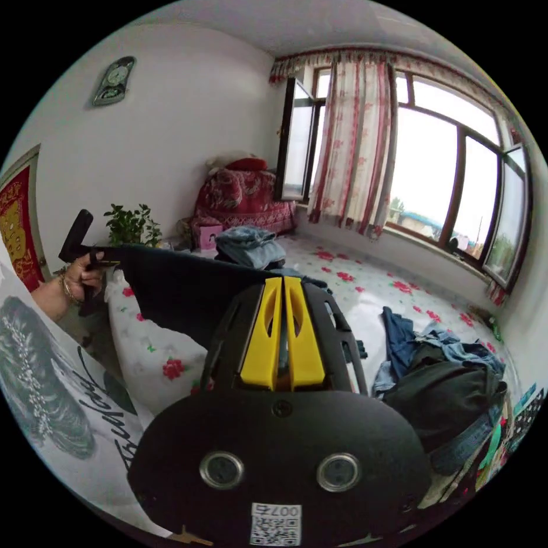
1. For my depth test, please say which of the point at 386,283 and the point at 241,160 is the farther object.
point at 241,160
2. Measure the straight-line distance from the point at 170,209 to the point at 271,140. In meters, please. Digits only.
1.90
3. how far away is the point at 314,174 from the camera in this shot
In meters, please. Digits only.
2.31
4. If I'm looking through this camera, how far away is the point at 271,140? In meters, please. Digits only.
2.20
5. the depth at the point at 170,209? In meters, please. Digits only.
1.71
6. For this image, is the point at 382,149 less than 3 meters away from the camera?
Yes.
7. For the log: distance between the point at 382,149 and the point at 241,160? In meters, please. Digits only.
1.78
